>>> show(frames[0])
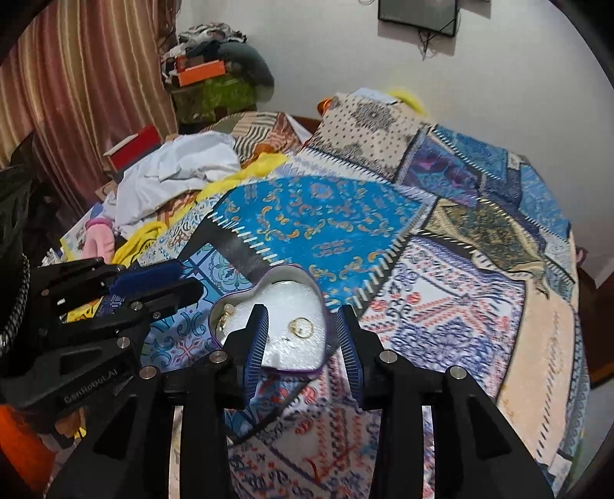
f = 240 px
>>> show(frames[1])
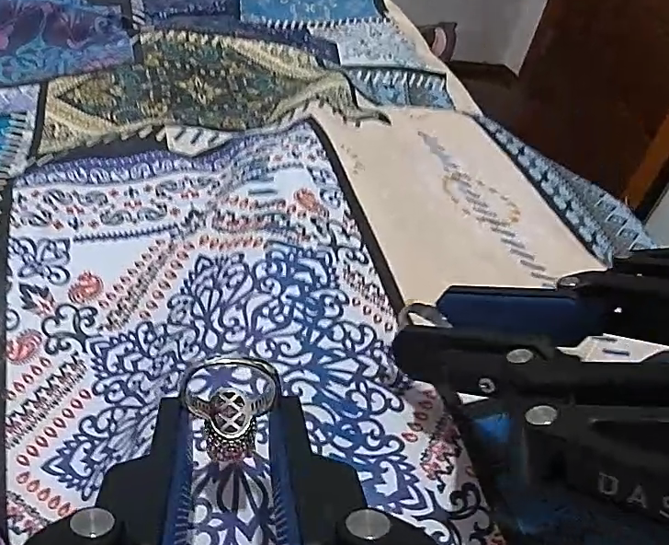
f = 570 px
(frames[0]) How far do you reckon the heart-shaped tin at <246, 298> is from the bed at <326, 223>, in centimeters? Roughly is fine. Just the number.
14

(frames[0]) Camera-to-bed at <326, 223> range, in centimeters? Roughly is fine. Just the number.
28

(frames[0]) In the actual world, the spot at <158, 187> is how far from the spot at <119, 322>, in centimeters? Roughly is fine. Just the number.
61

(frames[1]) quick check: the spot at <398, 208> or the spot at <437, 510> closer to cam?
spot at <437, 510>

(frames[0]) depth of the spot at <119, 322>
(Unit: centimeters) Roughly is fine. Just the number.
9

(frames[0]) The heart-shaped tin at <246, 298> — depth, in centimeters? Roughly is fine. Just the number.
20

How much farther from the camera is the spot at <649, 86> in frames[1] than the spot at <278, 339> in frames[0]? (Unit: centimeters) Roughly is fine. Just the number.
138

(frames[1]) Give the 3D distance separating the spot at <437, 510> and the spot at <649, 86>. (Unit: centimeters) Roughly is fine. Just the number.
186

